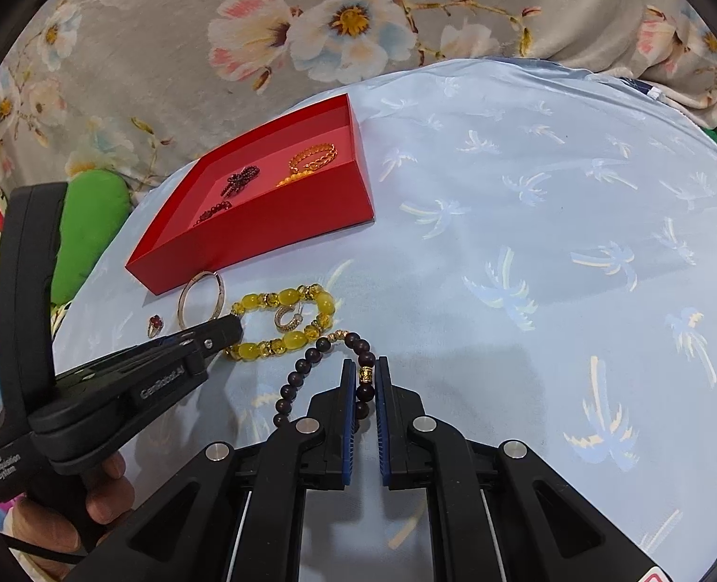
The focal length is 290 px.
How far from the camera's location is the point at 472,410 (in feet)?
0.36

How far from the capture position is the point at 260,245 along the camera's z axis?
0.705 ft

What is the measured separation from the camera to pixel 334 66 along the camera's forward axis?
1.378 ft

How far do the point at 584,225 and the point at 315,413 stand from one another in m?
0.19

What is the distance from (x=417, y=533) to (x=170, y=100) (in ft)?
2.30

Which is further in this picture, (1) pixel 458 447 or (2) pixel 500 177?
(2) pixel 500 177

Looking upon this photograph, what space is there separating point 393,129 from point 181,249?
0.26 m

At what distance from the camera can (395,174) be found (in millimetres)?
237

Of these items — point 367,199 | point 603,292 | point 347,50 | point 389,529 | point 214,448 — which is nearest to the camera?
point 214,448

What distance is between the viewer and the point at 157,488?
4.98 inches

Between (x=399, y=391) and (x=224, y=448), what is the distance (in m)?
0.06

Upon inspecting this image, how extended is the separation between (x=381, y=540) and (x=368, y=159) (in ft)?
0.96

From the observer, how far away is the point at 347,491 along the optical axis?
106mm

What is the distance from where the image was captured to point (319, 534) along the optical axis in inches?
3.74

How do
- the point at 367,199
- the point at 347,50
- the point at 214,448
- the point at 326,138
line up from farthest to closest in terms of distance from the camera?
the point at 347,50
the point at 326,138
the point at 367,199
the point at 214,448

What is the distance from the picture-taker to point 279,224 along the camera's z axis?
7.94 inches

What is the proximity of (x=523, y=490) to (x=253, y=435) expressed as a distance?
0.13 metres

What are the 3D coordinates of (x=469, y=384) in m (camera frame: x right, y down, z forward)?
(0.049, 0.042, 0.119)

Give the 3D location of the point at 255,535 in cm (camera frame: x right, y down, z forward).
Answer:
(-2.1, 4.7, 3.9)

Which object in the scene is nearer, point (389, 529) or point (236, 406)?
point (389, 529)

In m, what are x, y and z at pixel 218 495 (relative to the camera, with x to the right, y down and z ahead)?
(-0.033, 0.047, 0.049)

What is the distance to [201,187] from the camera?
356 millimetres

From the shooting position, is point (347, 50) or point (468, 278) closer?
point (468, 278)
